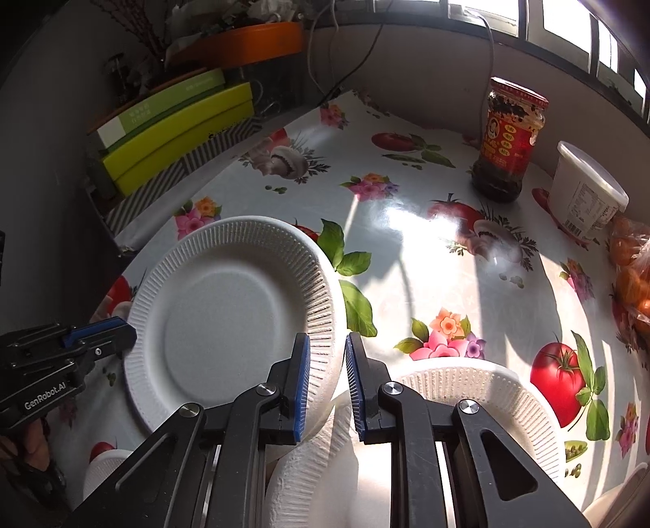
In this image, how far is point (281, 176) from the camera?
27.0 cm

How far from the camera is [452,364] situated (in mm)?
119

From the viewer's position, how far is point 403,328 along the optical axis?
0.15m

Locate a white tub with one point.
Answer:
[585, 190]

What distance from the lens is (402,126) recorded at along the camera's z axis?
0.35 m

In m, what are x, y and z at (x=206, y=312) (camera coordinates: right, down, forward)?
(-0.085, 0.026, 0.165)

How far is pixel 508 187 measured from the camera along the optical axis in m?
0.21

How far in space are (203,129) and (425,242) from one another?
36.3 cm

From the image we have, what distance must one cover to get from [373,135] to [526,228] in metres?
0.25

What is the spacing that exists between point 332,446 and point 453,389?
7.1 cm

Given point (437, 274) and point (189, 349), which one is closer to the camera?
point (189, 349)

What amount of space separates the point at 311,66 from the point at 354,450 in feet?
1.97

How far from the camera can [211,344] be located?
0.15 meters

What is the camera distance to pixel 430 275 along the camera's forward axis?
17.5 cm

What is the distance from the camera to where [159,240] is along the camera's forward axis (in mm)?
207

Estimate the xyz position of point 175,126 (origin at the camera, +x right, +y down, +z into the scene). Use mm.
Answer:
(-217, -219, 268)

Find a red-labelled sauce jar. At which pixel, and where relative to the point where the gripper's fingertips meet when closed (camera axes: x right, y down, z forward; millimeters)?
(508,147), offset (181, -164, 43)

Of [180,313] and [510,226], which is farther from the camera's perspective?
[510,226]
